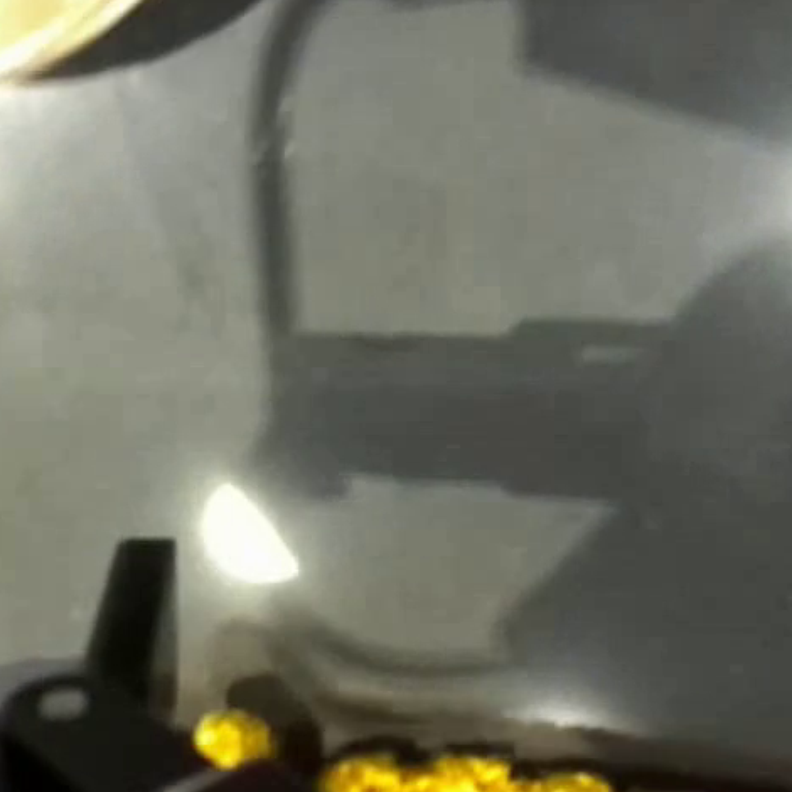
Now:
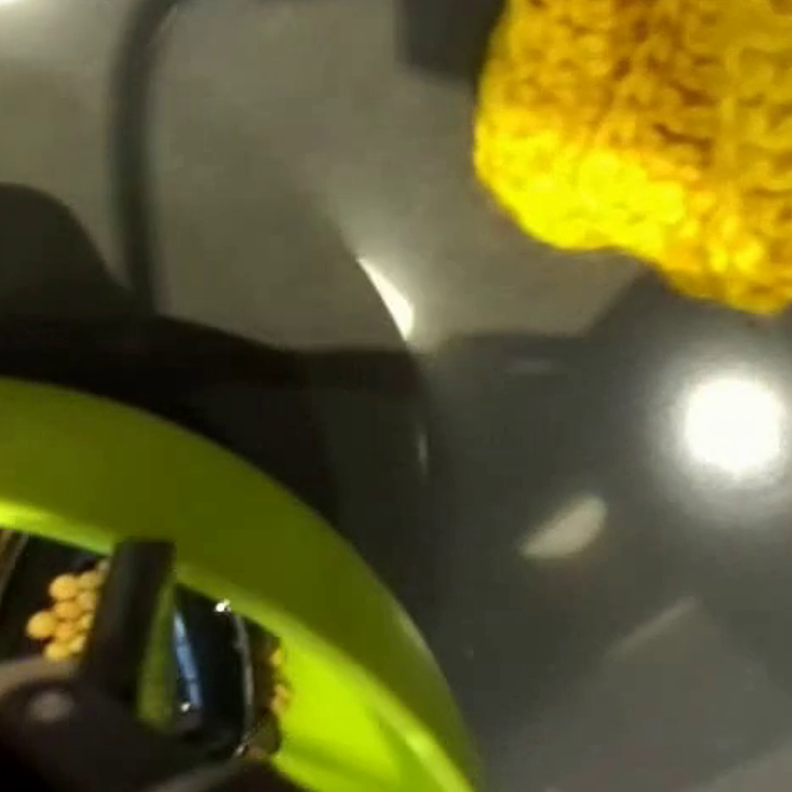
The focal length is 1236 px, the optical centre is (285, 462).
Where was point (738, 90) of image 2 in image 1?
out of view
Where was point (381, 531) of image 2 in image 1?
out of view
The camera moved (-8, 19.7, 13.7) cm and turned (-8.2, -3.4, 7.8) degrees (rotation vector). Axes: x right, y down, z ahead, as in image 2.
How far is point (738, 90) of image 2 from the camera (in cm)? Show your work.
Same point in image 1: out of view, so can't triangulate
Depth ≈ 17.4 cm
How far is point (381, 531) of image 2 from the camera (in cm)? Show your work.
Same point in image 1: out of view, so can't triangulate
Depth ≈ 26.3 cm
